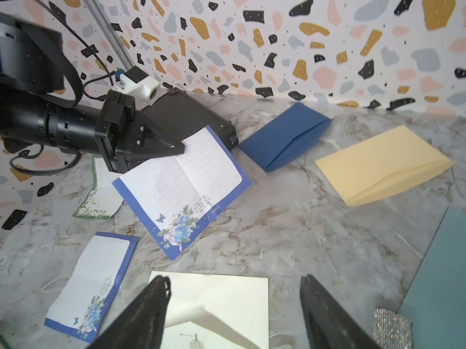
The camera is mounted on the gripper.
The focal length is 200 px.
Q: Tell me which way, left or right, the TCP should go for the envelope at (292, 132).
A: I'm going with right.
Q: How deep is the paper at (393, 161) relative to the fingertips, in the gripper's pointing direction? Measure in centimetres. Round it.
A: That'd be 30 cm.
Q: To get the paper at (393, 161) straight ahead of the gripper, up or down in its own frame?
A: In the tool frame, pointing straight at the paper at (393, 161) requires the gripper to move down.
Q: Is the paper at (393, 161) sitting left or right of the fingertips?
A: For the paper at (393, 161), it's right.
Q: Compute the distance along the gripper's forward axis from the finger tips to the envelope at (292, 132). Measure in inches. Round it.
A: 17 in.
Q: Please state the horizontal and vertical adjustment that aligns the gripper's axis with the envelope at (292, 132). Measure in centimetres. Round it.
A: You'd move 14 cm to the right and 5 cm down.
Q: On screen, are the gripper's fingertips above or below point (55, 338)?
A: In the picture, the gripper's fingertips are above point (55, 338).
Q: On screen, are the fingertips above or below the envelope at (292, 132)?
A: In the shot, the fingertips are below the envelope at (292, 132).
